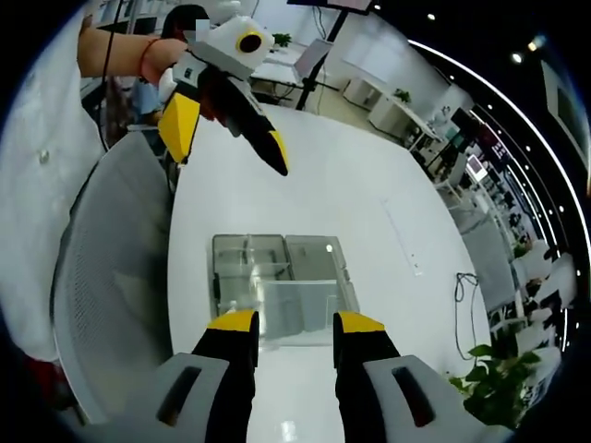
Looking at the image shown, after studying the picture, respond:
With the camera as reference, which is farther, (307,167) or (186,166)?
(307,167)

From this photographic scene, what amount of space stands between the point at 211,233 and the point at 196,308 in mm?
136

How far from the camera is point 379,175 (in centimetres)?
66.9

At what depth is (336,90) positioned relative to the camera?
13.536ft

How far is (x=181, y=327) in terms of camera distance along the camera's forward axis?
0.734 ft

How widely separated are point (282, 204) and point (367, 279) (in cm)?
24.9

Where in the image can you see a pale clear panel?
(305, 313)

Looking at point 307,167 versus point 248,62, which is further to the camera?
point 307,167

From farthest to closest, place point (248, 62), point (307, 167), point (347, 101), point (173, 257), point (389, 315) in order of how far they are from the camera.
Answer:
point (347, 101) > point (307, 167) > point (389, 315) > point (173, 257) > point (248, 62)

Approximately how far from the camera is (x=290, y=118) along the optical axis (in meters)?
0.667

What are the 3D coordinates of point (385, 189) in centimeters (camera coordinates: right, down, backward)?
(31.4, -12.7, -62.9)

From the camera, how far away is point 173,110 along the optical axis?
3.21 inches

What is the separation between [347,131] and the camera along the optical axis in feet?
2.608

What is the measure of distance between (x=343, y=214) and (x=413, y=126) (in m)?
4.294

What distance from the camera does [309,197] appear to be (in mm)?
462

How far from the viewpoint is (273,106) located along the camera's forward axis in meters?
0.686

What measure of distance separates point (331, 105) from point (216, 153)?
11.648ft

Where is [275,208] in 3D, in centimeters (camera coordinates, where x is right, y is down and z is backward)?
(-4.3, -3.7, -40.8)
